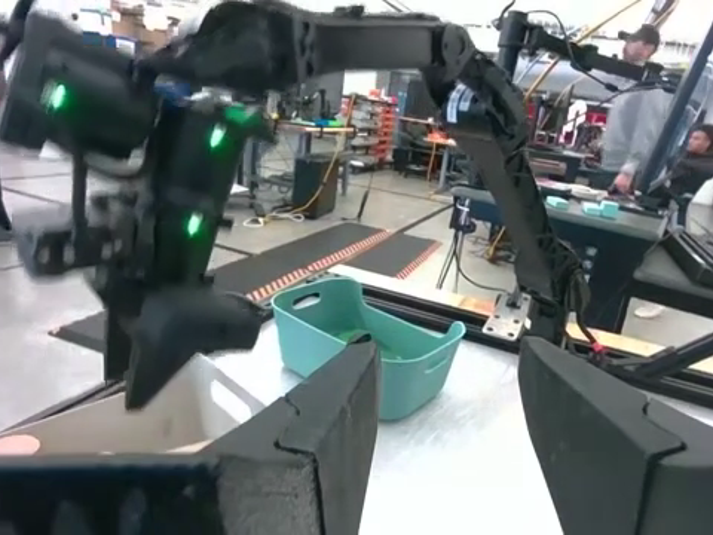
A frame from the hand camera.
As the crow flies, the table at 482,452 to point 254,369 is 26.9 cm.
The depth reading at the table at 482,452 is 45.4 cm.
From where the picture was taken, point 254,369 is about 56.5 cm away.
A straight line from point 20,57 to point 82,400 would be 33.2 cm long.
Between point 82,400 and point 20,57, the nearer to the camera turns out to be point 20,57.
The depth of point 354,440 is 7.6 cm.
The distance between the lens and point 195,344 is 29.0 cm.
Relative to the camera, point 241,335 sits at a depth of 30.6 cm.
